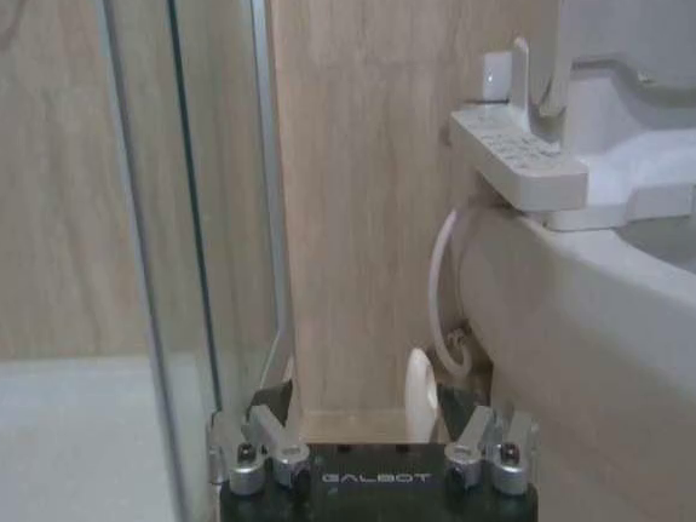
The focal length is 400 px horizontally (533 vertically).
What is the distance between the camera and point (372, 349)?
803mm

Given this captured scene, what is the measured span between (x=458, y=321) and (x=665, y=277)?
47.5 centimetres

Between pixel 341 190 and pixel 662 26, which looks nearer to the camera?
pixel 662 26

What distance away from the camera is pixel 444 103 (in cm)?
75.5

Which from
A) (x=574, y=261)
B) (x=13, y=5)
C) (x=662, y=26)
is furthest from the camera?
(x=13, y=5)

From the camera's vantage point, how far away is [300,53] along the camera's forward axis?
2.483ft

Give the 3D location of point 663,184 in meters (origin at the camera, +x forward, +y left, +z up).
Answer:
(0.468, -0.381, 0.069)

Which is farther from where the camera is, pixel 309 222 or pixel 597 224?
pixel 309 222

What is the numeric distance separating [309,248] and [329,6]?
1.141ft

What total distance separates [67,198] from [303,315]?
19.53 inches

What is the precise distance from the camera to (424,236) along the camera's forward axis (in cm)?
78.3

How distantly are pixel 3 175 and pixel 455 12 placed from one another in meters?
0.905

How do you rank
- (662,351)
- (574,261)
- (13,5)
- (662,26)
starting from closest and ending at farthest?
1. (662,351)
2. (574,261)
3. (662,26)
4. (13,5)

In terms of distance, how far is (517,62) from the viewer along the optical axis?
1.846ft

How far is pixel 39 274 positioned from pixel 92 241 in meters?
0.117

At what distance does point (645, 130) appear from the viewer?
50.3cm

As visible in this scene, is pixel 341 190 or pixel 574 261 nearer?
pixel 574 261

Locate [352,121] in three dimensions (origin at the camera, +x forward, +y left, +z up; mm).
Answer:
(764, -6, 203)

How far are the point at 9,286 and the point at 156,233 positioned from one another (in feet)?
2.194

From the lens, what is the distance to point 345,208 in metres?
0.778

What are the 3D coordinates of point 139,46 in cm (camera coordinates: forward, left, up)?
(34.0, 18.2, 13.9)

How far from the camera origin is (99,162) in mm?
769

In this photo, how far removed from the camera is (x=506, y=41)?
0.744 m
